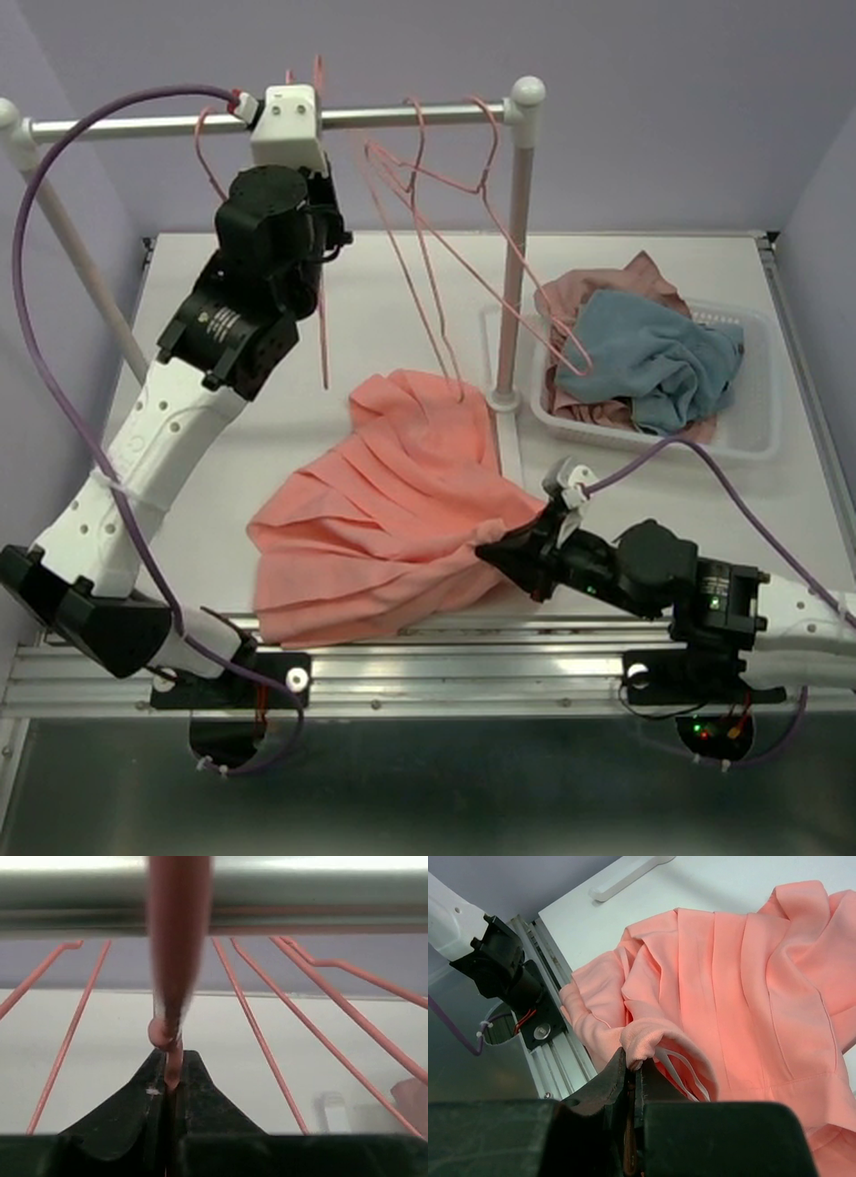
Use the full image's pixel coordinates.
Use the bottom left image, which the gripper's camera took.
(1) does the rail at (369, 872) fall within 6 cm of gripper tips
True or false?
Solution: False
